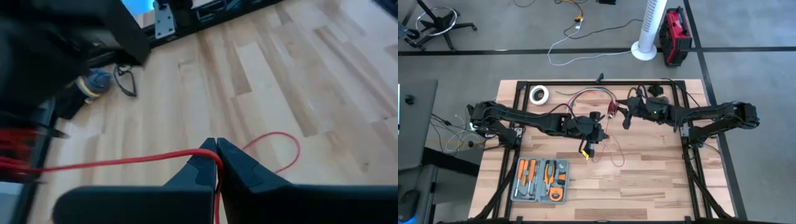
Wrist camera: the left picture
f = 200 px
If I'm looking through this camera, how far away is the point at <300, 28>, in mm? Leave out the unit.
413
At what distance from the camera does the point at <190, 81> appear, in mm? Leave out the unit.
428
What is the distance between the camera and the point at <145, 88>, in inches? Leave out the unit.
18
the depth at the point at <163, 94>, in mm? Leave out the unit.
432
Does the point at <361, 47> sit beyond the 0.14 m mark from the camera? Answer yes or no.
Yes
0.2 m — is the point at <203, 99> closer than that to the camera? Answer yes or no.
No
